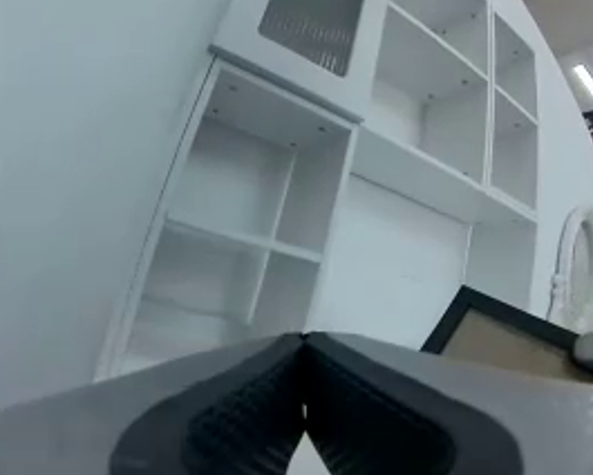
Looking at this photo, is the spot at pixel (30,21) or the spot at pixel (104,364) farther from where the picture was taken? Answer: The spot at pixel (30,21)
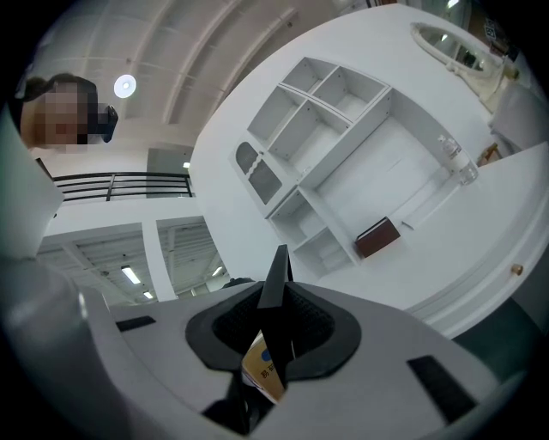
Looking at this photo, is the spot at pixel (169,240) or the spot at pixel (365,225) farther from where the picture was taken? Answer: The spot at pixel (169,240)
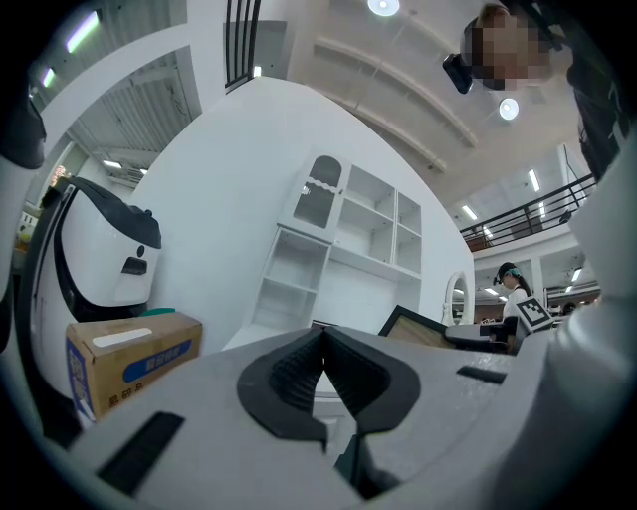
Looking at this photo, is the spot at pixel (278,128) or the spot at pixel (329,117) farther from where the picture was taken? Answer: The spot at pixel (329,117)
